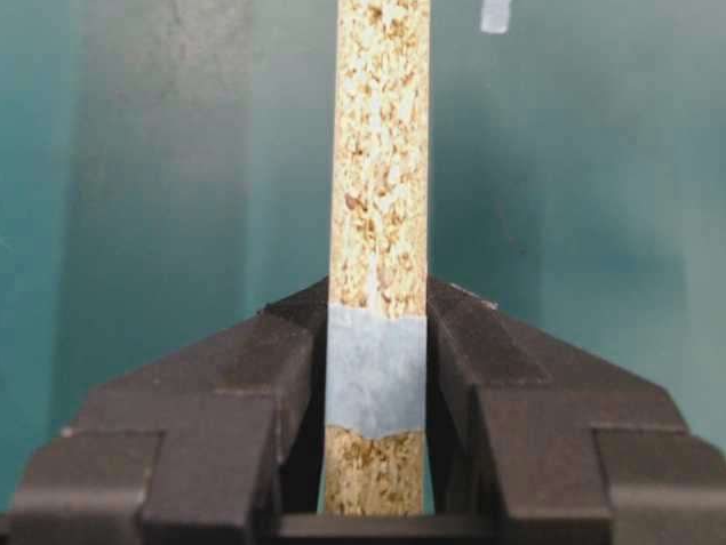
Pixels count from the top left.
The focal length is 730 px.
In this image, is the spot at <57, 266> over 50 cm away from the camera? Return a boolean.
false
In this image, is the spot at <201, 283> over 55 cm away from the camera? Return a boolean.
false
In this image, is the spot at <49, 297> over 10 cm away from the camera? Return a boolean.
true
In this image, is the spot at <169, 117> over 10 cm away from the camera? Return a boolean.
true
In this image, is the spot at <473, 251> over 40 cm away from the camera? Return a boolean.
false
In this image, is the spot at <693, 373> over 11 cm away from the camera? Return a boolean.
true
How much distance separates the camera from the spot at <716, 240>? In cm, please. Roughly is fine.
22
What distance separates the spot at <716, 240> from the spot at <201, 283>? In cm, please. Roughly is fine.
16
